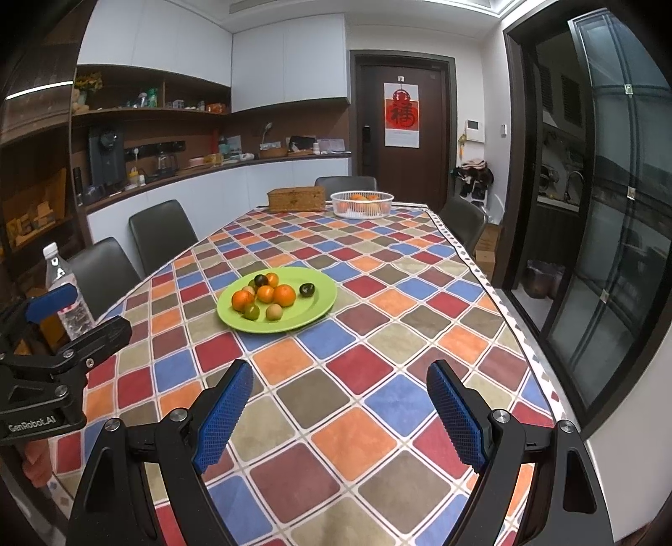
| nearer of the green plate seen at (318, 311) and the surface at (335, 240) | the green plate seen at (318, 311) |
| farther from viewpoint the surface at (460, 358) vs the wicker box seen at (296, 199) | the wicker box seen at (296, 199) |
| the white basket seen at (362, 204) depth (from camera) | 36.5 in |
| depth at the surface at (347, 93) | 64.0 in |
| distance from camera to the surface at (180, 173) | 57.6 in |
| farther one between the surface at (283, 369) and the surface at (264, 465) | the surface at (283, 369) |
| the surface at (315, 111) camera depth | 76.6 in |
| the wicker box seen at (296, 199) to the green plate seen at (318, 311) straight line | 32.3 in |
